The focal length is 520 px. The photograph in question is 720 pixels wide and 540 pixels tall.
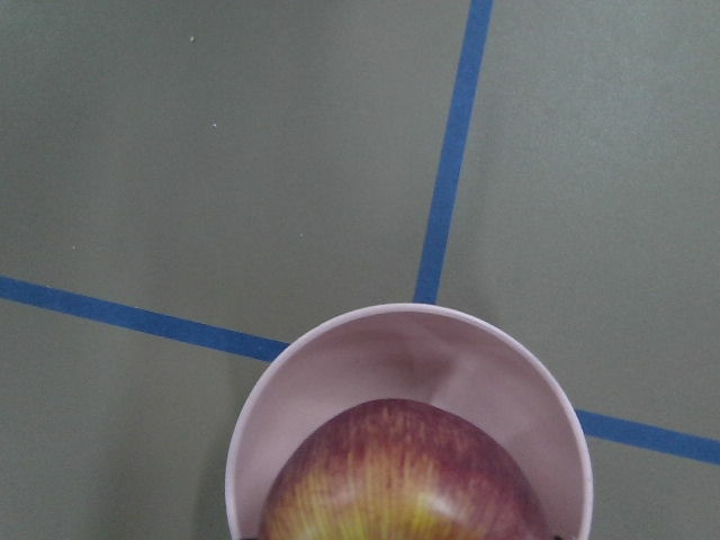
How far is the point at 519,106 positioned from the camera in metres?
0.237

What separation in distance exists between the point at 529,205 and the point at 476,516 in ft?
0.456

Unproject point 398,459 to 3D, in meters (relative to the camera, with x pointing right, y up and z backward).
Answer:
(0.011, -0.054, -0.151)

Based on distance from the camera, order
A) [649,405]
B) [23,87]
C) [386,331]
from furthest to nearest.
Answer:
[23,87]
[649,405]
[386,331]

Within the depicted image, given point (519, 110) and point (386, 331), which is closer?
point (386, 331)

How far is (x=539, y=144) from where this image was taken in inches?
9.25

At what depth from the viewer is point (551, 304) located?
230mm

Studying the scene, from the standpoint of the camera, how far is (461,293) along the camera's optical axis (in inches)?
9.13

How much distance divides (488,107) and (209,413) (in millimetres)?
186

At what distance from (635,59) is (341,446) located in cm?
21.2

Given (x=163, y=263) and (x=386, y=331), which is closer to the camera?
(x=386, y=331)

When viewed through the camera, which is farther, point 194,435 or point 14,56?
point 14,56

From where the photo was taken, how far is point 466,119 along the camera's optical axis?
0.236 meters

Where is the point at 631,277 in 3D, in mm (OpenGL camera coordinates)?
(119, -2, -229)

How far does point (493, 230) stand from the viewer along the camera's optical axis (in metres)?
0.233

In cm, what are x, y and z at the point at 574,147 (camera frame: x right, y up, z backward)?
(9.6, 5.6, -23.4)

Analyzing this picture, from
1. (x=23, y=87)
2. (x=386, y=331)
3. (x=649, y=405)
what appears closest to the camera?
(x=386, y=331)

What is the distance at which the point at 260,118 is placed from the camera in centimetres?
24.2

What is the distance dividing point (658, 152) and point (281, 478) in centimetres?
20.8

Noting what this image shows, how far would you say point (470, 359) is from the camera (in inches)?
7.79

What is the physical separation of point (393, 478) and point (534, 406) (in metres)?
0.066

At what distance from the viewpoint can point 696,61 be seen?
0.767 ft

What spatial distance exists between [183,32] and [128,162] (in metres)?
0.067
